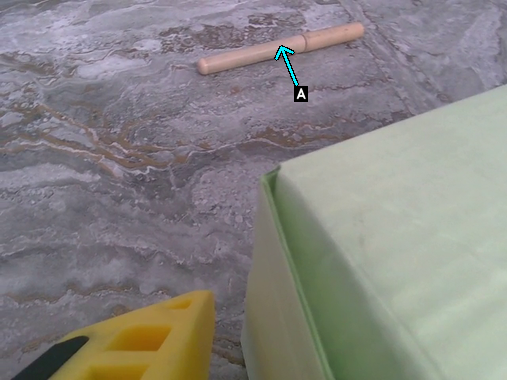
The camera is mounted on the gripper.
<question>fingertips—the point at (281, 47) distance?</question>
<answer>Approximately 0.181 metres.</answer>
